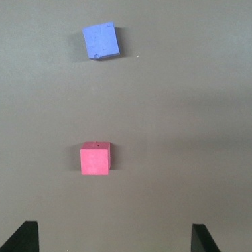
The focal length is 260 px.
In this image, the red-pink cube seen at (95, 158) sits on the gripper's left.
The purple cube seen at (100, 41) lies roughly 43.2 cm from the fingertips.
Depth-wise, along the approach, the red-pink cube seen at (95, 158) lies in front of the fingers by 40.6 cm.
